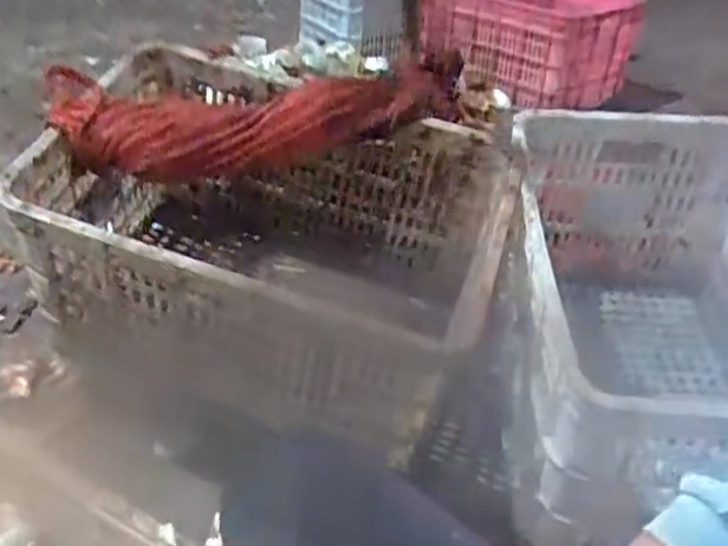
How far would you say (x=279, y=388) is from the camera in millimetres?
829

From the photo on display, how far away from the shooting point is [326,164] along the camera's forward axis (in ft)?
3.165

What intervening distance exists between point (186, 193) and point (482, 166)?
1.353 feet

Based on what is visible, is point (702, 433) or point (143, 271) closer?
point (702, 433)

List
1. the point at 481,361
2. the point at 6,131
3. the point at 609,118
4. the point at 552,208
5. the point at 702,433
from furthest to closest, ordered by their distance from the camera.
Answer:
the point at 6,131
the point at 552,208
the point at 609,118
the point at 481,361
the point at 702,433

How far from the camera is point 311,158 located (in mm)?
949

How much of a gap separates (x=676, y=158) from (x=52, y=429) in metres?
0.962

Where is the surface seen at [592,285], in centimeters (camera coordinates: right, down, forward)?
(34.8, 1.9, 113.3)

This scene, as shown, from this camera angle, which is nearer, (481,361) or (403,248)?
(481,361)

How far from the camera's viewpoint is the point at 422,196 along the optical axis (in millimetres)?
990

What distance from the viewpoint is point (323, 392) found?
2.670 ft

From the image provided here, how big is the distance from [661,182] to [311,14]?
4.602ft

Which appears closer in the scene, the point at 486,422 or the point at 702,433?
the point at 702,433

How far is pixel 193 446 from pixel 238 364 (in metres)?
0.178

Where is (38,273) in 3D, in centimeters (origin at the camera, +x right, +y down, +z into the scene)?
(-36.2, 0.1, 79.3)

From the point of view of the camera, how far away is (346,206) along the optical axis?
1.029m

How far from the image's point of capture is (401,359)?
0.813m

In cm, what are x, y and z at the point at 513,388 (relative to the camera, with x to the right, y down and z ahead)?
(17.5, 13.5, 86.8)

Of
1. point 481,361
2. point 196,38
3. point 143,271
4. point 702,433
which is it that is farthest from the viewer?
point 196,38

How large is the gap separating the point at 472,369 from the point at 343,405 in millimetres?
156

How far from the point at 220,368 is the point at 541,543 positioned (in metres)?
0.403

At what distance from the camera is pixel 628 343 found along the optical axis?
1061mm

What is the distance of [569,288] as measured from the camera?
1139 millimetres
